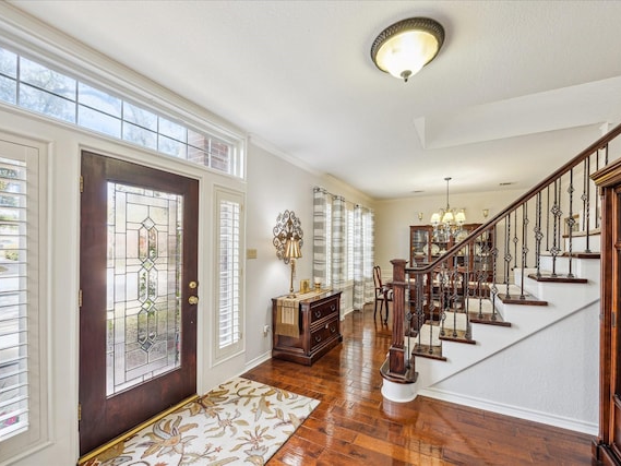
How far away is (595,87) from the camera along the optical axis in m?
2.61

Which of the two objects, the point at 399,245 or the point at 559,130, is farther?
the point at 399,245

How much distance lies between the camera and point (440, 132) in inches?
142

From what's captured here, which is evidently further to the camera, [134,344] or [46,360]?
[134,344]

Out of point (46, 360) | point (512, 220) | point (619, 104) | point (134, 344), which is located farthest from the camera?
point (512, 220)

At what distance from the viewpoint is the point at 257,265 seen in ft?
11.1

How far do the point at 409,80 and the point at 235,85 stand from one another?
1410 millimetres

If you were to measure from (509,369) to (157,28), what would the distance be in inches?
145

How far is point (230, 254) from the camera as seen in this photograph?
298cm

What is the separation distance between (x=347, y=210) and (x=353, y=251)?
967mm

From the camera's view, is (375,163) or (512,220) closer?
(375,163)

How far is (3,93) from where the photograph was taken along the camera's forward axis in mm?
1560

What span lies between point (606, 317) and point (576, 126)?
7.94 feet

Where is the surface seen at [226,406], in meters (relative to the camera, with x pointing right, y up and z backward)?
(-0.75, -1.56, -2.44)

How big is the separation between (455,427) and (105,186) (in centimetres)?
326

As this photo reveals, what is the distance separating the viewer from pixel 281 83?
7.15 ft

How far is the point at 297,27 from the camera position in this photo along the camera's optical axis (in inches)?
63.4

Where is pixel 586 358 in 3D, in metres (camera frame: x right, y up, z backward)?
(2.20, -1.00, -2.17)

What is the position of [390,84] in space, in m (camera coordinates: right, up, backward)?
(0.64, 1.20, -2.20)

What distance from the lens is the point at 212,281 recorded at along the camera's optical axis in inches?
108

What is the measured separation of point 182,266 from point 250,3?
2.02m

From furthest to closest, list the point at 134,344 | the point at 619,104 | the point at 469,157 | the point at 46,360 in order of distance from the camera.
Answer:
the point at 469,157 → the point at 619,104 → the point at 134,344 → the point at 46,360

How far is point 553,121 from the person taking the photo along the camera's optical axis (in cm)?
313
